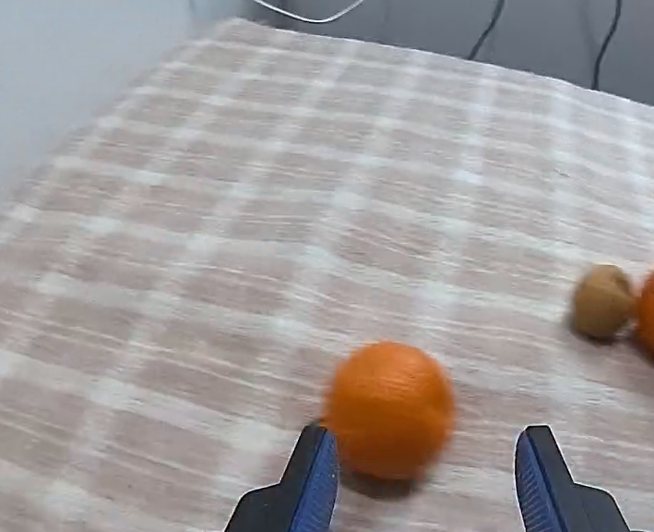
### Please tell me the depth of the surface at (53, 454) as seen from the camera. (in centimeters)
It's roughly 15.5 cm from the lens.

### Please tell me the depth of the surface at (431, 457) as seen from the camera. (in centimeters)
It's roughly 14.5 cm from the lens.

### Please tell me the depth of the surface at (454, 470) as seen from the camera. (in centimeters)
It's roughly 15.4 cm from the lens.

### Please tell me the depth of the surface at (464, 392) as seen from the camera. (in centimeters)
It's roughly 17.5 cm from the lens.

